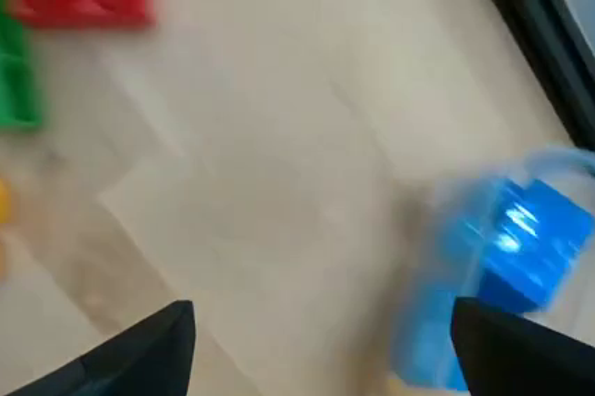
Question: Estimate how much forward motion is left before the fingertips draw level with the blue block located at x=546, y=227.
Answer: 11.8cm

Question: does the gripper need to shift left to line up with the blue block located at x=546, y=227
(Y/N)
Answer: N

